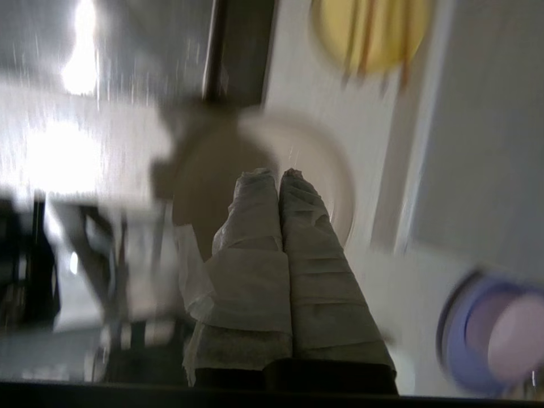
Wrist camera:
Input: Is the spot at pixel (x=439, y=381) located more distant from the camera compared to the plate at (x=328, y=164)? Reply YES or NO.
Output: YES
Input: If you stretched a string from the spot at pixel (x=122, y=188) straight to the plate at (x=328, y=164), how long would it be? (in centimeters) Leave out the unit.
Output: 22.3
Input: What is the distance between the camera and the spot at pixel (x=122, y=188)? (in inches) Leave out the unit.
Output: 13.6
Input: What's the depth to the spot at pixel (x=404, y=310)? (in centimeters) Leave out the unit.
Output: 47.0
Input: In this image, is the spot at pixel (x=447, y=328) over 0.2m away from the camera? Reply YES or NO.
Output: YES
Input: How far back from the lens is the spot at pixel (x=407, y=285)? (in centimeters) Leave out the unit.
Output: 46.9
